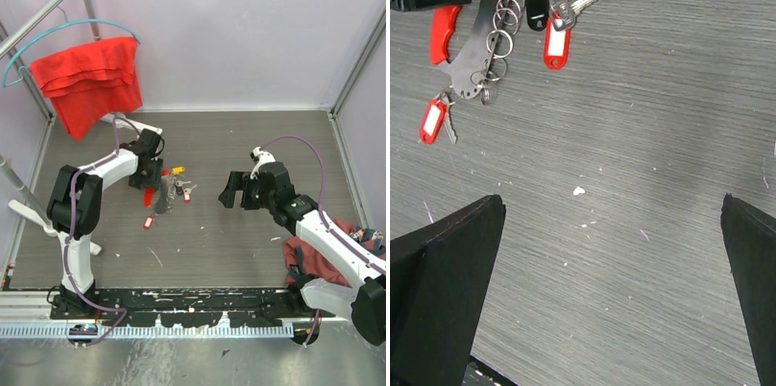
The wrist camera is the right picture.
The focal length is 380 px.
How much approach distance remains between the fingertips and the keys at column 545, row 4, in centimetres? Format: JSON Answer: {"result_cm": 21.9}
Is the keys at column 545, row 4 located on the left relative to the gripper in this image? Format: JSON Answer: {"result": true}
